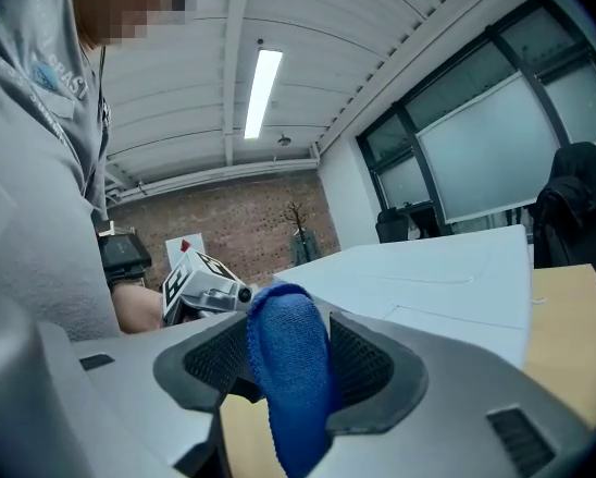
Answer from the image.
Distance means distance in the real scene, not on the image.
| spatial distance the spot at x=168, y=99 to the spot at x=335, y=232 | 3.54 meters |
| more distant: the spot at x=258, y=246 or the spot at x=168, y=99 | The spot at x=258, y=246 |
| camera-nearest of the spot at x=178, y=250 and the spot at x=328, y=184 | The spot at x=178, y=250 |
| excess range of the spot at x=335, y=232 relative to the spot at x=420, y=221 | 1.43 meters |
